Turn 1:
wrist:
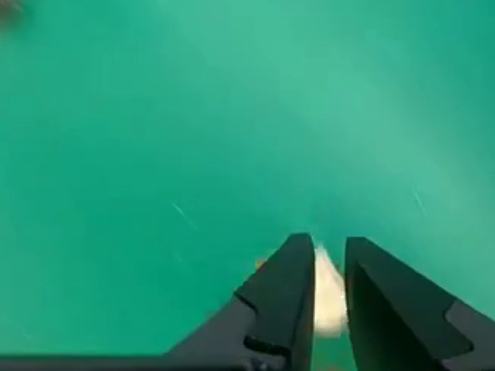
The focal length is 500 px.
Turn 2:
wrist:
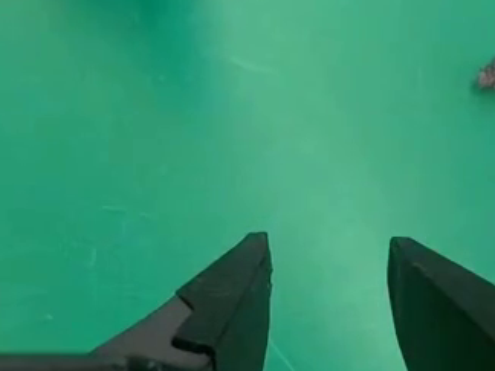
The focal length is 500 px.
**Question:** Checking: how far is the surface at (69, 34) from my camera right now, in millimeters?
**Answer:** 356 mm.

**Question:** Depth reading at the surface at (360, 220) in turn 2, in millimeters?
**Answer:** 284 mm.

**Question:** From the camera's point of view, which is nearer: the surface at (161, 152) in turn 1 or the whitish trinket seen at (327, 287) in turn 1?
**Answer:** The whitish trinket seen at (327, 287) in turn 1.

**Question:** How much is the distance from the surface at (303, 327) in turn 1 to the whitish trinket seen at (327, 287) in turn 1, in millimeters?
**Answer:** 136 mm.

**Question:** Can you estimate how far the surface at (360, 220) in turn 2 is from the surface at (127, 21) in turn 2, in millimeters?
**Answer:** 215 mm.

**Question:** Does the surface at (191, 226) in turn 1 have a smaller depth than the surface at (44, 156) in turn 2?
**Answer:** Yes.

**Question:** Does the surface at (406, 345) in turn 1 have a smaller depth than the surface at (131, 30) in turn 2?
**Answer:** Yes.

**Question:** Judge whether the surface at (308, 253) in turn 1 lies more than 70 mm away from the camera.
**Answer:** Yes.

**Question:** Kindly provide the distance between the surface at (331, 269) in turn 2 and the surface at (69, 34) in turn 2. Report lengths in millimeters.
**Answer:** 244 mm.

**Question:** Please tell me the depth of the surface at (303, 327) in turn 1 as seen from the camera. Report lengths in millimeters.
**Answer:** 78 mm.

